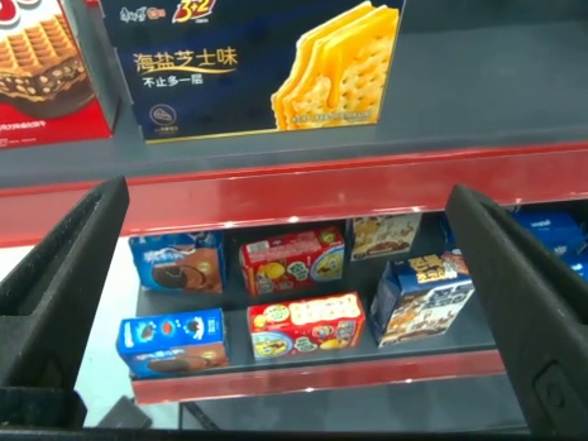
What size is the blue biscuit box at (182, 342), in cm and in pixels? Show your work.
Actual size ≈ 12.6 cm
Edges: (118, 350), (223, 338)
Size in pixels = √((223 - 118)² + (350 - 338)²) = 106 px
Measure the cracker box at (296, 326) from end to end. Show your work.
Actual size ≈ 14.1 cm
Edges: (252, 333), (364, 318)
Size in pixels = √((364 - 252)² + (333 - 318)²) = 113 px
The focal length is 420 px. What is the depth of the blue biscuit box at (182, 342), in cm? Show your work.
Distance from the camera = focal length × actual size / size in pixels = 420 × 12.6 / 106 = 49.9 cm
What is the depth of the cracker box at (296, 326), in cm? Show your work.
Distance from the camera = focal length × actual size / size in pixels = 420 × 14.1 / 113 = 52.4 cm
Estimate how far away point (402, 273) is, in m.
0.49
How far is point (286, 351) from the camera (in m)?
0.55
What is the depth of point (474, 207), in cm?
11.3
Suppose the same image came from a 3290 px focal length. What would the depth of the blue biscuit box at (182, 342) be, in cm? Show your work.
Distance from the camera = focal length × actual size / size in pixels = 3290 × 12.6 / 106 = 391.1 cm
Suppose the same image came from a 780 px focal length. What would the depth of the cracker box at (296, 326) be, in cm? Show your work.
Distance from the camera = focal length × actual size / size in pixels = 780 × 14.1 / 113 = 97.3 cm
